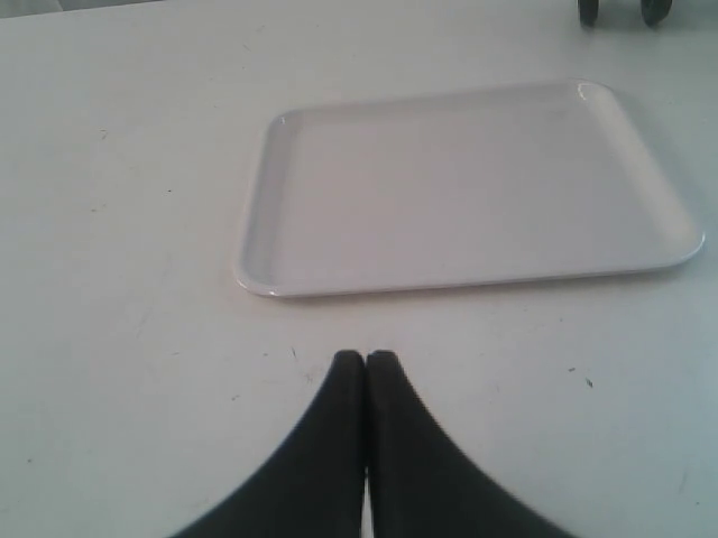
> how far away is the tray near (x=470, y=191) from the camera in this shot
352 millimetres
> What's the camera depth reading for the surface at (x=677, y=274)?
287 millimetres
> how far away is the surface at (x=37, y=160) from the camera in this shot
438 millimetres
> Find the depth of the surface at (x=189, y=87).
505 millimetres
> Give me the depth of the surface at (x=531, y=399).
243 millimetres
> Find the depth of the surface at (x=401, y=488).
69 millimetres
> Where along the depth axis is the surface at (x=266, y=75), counting from the camera?
508 millimetres
> Depth reading at the surface at (x=190, y=214)?
367 millimetres
